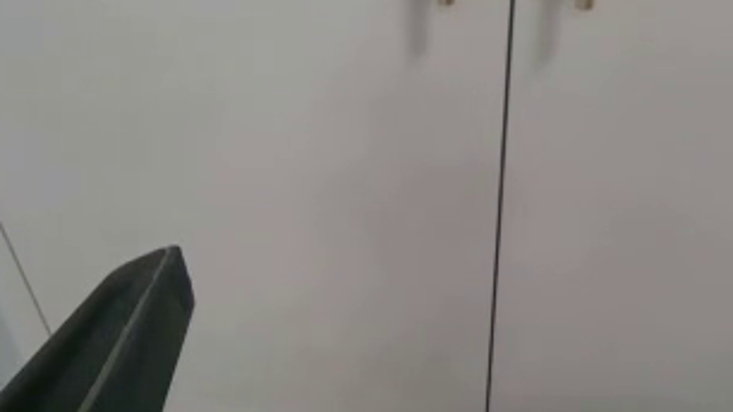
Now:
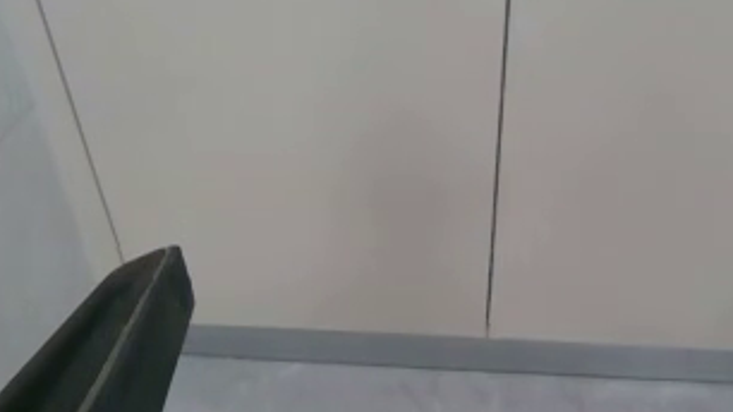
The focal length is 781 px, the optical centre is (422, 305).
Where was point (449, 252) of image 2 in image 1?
[440, 360]
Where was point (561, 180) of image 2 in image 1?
[572, 285]
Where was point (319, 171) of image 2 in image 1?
[285, 274]
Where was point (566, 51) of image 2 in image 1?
[578, 144]
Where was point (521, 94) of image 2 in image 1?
[523, 191]
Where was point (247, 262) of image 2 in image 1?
[207, 368]
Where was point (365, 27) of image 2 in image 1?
[332, 117]
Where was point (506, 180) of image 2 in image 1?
[506, 285]
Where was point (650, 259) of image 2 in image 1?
[675, 367]
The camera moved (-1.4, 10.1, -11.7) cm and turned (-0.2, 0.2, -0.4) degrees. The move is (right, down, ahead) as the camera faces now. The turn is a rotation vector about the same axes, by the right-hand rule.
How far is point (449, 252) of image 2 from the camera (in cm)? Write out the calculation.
Match in image 1: (440, 360)
Lens distortion: small
With the camera's turn undone = (440, 360) rotated by (0.2, -0.2, 0.4) degrees = (437, 357)
Shift in y = 357 − 252 = 105 px
Pixels from centre = 357 − 305 = 52 px
Depth = (focal length × move down − pixels from centre × move ahead) ÷ shift = (781 × 10.1 − 52 × (-11.7)) ÷ 105 = (7888.1 − (-608.4)) ÷ 105 = 8496.5 ÷ 105 = 80.9 cm
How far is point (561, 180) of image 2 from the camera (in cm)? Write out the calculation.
Match in image 1: (572, 285)
Lens distortion: small
With the camera's turn undone = (572, 285) rotated by (0.2, -0.2, 0.4) degrees = (569, 283)
Shift in y = 283 − 180 = 103 px
Pixels from centre = 283 − 305 = -22 px
Depth = (focal length × move down − pixels from centre × move ahead) ÷ shift = (781 × 10.1 − (-22) × (-11.7)) ÷ 103 = (7888.1 − 257.4) ÷ 103 = 7630.7 ÷ 103 = 74.1 cm
